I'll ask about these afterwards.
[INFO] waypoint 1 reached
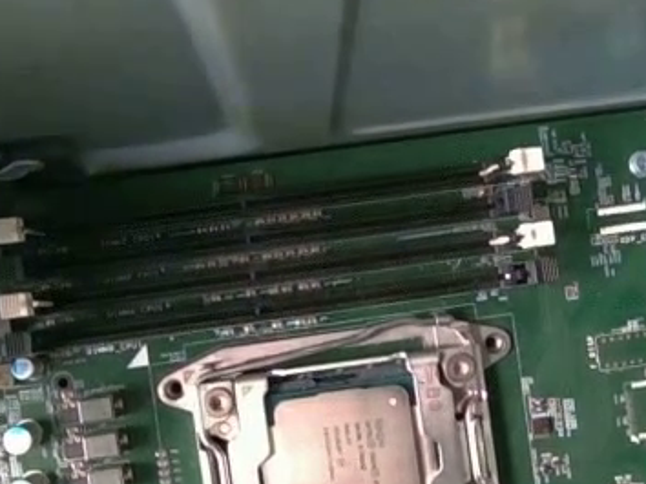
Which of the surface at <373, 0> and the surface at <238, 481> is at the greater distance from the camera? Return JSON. {"value": "surface at <238, 481>"}
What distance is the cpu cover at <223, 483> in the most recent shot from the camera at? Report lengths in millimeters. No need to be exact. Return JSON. {"value_mm": 201}
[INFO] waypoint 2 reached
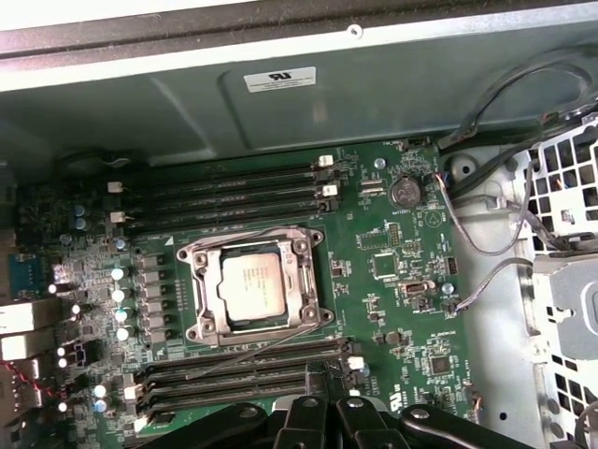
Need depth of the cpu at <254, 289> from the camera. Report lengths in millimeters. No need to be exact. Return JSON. {"value_mm": 252}
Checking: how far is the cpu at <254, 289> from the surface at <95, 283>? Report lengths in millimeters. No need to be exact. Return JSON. {"value_mm": 113}
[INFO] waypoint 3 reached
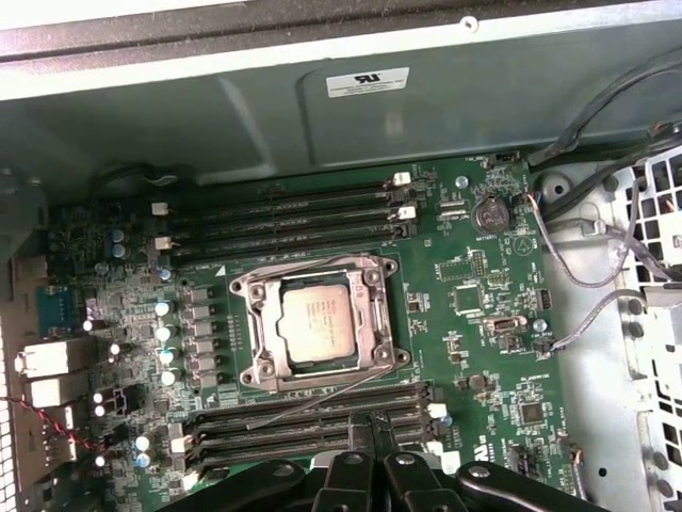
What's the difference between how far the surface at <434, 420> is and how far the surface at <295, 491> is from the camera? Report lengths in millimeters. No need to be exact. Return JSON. {"value_mm": 145}
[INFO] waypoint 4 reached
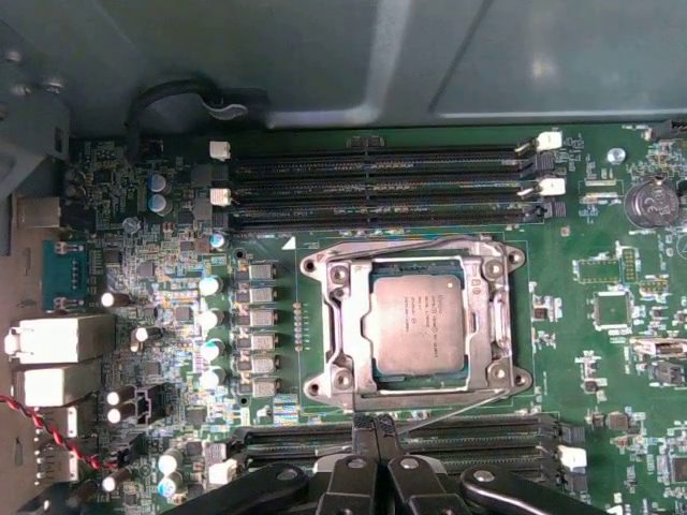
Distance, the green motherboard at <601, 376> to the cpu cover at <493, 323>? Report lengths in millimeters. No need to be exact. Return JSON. {"value_mm": 59}
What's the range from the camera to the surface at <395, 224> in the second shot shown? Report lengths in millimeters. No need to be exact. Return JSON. {"value_mm": 264}
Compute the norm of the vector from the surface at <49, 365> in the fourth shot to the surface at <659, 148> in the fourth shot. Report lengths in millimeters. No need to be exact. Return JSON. {"value_mm": 287}
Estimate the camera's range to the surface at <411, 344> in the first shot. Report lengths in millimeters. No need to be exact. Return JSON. {"value_mm": 208}
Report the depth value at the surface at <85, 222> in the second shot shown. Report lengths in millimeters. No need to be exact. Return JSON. {"value_mm": 256}
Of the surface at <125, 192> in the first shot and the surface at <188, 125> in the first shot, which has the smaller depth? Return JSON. {"value": "surface at <188, 125> in the first shot"}
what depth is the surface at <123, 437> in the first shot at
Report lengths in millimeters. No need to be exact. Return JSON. {"value_mm": 205}
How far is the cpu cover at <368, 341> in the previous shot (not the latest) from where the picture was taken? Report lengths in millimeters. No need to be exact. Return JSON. {"value_mm": 250}
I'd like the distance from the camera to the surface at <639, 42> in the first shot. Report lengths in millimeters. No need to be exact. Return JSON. {"value_mm": 163}
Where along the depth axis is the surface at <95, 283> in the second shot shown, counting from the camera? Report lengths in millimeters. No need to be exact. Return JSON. {"value_mm": 259}
